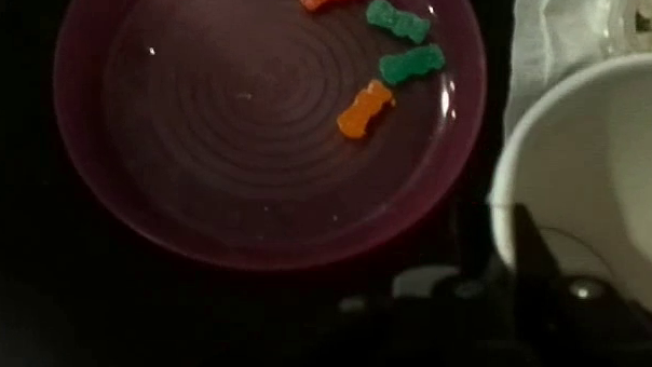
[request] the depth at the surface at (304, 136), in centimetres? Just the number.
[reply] 35.1
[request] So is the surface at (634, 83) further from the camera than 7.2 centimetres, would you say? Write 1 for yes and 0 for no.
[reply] 1
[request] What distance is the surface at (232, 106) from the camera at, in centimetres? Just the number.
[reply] 35.4
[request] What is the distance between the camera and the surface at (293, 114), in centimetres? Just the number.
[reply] 35.4
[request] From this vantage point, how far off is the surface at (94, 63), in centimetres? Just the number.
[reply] 35.1
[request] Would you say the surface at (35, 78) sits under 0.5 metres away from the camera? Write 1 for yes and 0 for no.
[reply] 1
